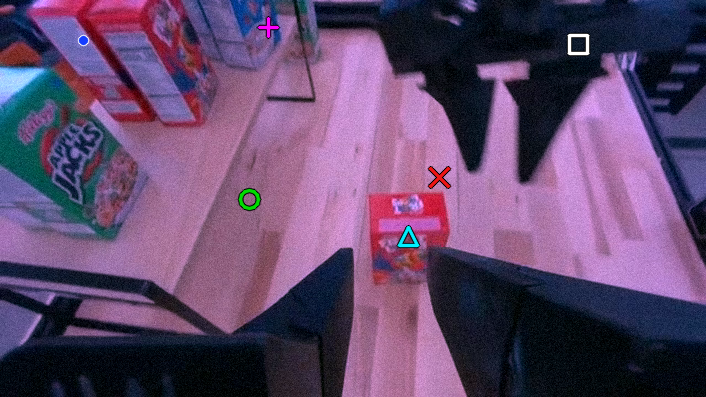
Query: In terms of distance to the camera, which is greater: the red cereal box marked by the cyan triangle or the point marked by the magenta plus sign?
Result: The point marked by the magenta plus sign
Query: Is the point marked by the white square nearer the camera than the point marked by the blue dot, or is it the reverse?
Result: The point marked by the white square
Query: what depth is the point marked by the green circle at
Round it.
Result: Approx. 49 centimetres
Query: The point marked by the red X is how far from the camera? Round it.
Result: Approx. 50 centimetres
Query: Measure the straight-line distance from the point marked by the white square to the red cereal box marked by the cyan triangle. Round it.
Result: Approx. 20 centimetres
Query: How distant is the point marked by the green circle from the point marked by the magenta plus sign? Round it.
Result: Approx. 22 centimetres
